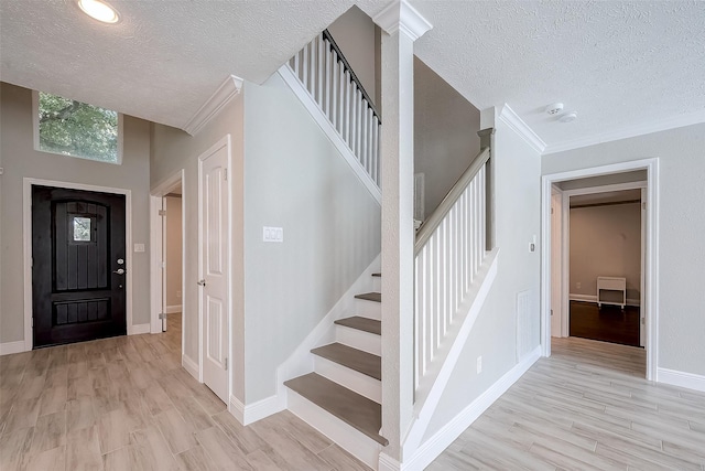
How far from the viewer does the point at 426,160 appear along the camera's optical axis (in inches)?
146

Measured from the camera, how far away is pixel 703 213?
2.72 meters

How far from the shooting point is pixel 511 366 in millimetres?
2836

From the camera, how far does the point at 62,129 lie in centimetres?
392

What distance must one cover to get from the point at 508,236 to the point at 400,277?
1715 mm

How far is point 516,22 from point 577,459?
2.45 m

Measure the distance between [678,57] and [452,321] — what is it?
212 cm

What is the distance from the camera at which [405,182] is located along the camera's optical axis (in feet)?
5.18

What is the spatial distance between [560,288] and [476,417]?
2.87 metres

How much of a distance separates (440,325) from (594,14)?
6.03 ft

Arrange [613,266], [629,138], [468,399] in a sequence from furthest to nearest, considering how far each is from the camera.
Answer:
[613,266]
[629,138]
[468,399]

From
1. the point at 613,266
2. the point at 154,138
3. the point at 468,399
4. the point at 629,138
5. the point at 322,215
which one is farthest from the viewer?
the point at 613,266

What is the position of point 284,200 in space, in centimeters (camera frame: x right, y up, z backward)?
(-51, 27, -234)

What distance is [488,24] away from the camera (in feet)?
5.20

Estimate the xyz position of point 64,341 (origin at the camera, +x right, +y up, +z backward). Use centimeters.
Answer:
(-362, -133, -388)

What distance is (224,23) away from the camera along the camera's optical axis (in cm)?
159

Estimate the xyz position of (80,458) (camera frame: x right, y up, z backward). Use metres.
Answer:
(-1.58, -1.30, -1.80)

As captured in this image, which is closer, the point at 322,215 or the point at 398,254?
the point at 398,254

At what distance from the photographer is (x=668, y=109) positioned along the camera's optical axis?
262 centimetres

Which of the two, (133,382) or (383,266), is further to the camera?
(133,382)

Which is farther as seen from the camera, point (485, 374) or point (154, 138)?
point (154, 138)

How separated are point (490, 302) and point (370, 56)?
3.77 m

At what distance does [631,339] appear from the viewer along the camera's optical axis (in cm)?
432
